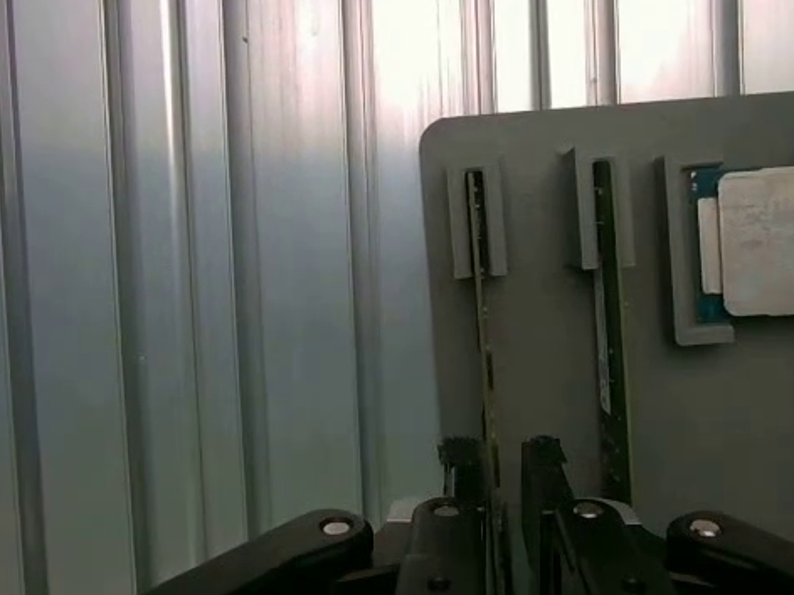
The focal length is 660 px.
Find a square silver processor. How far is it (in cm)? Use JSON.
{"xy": [783, 241], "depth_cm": 19.2}
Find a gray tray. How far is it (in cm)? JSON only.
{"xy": [757, 431], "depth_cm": 20.8}
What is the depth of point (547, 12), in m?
0.214
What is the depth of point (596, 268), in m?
0.187
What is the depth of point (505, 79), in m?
0.215
